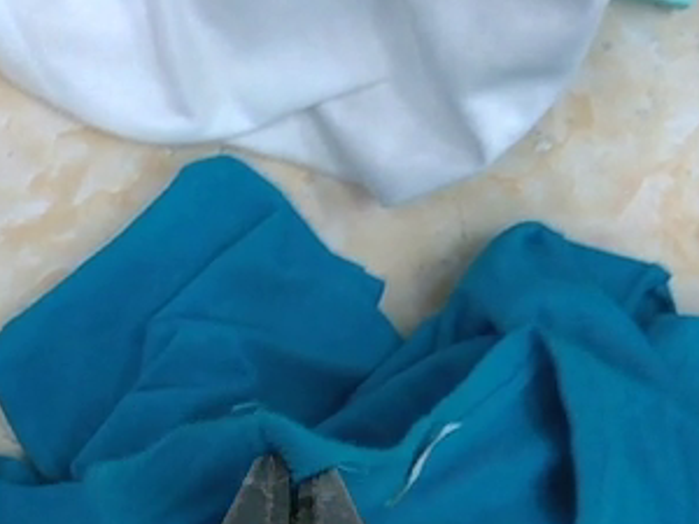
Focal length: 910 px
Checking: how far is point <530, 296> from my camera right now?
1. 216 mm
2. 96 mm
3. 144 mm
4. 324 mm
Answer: 4
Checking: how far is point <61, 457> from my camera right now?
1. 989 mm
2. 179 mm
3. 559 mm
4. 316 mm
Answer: 4
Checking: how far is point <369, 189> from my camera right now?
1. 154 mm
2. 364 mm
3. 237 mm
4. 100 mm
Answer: 2
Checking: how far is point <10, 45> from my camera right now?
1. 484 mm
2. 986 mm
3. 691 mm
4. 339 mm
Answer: 4
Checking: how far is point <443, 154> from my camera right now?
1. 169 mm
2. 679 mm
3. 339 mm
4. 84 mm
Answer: 3
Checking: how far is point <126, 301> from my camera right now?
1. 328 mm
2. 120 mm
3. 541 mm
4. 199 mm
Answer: 1
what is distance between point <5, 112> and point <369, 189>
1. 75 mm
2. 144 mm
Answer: 2
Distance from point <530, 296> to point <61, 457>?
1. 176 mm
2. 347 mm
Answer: 1
